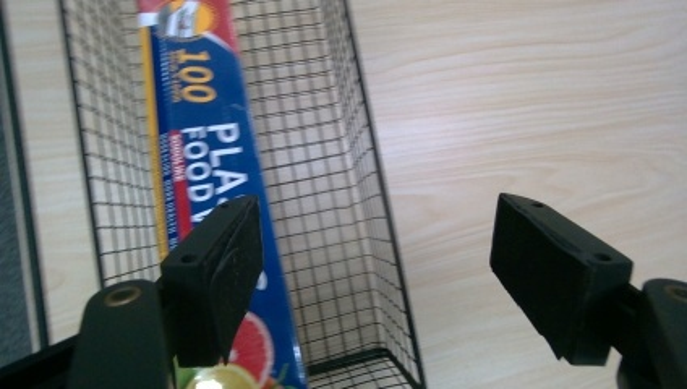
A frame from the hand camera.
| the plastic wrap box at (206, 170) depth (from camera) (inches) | 6 |
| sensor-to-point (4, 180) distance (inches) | 31 |
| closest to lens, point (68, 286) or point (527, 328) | point (68, 286) |
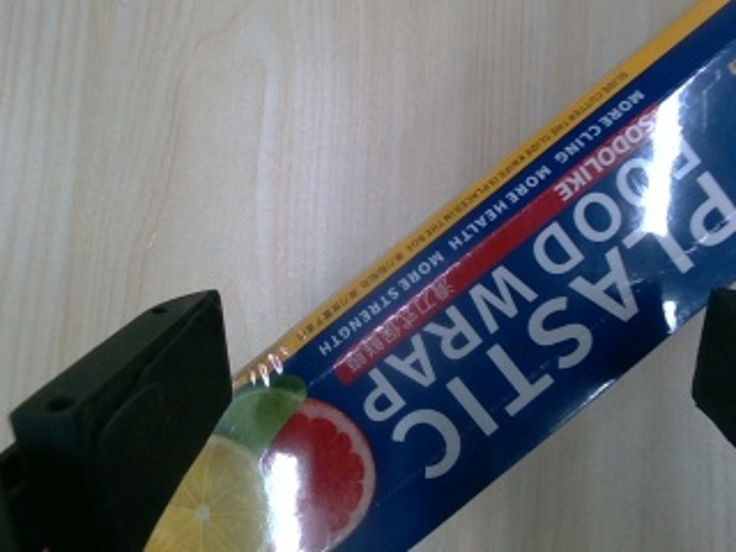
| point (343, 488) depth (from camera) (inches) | 4 |
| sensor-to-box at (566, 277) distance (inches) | 4 |
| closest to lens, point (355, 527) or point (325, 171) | point (355, 527) |
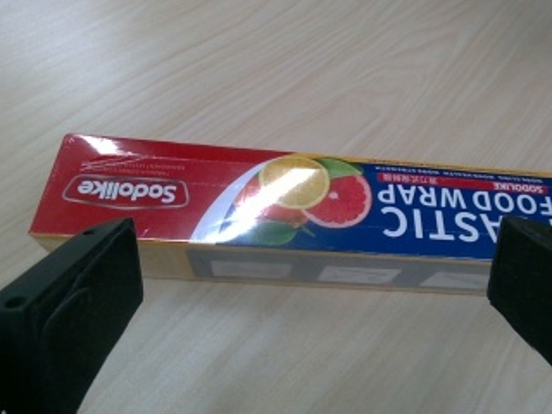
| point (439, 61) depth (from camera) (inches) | 12 |
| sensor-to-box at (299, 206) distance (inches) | 6 |
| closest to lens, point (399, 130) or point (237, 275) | point (237, 275) |
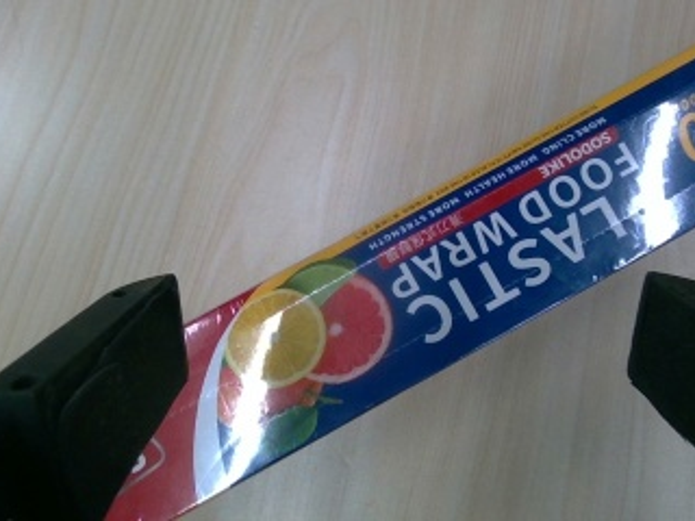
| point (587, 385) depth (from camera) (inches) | 7 |
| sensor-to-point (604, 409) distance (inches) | 7 |
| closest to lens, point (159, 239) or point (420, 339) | point (420, 339) |
